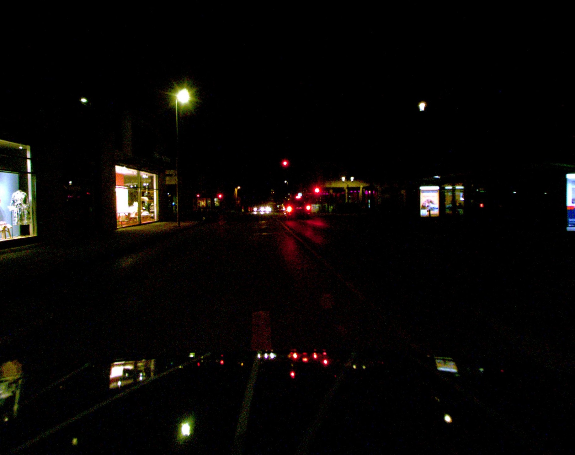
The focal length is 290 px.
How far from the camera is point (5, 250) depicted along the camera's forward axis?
8305 mm

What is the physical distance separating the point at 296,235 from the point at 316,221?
27.7 feet

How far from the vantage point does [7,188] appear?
905cm

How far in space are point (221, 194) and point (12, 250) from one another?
4165 centimetres

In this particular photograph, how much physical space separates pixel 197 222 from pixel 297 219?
8.63m

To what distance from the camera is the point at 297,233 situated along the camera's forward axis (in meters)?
14.5

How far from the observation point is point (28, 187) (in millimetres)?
9315

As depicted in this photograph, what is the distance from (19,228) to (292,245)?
9640 mm

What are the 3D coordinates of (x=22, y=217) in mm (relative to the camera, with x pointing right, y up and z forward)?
(-9223, 321, 9087)

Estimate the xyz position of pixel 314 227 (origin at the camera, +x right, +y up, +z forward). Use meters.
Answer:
(1.59, 0.04, 17.55)

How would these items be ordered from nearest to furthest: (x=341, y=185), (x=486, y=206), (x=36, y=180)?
(x=36, y=180)
(x=486, y=206)
(x=341, y=185)

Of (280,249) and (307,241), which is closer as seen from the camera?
(280,249)

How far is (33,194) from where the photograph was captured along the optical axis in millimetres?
9309

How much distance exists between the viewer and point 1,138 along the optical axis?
795cm

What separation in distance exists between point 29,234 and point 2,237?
204cm

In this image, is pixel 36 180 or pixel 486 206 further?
pixel 486 206

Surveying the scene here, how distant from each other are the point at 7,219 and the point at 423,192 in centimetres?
2053

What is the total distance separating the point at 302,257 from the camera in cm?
849

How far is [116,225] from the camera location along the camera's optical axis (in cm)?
1469

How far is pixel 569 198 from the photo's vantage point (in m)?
10.2

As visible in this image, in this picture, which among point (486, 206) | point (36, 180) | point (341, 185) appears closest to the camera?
point (36, 180)

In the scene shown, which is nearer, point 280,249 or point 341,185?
point 280,249

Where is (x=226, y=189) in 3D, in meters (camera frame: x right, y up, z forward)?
(-11.65, 7.20, 53.13)
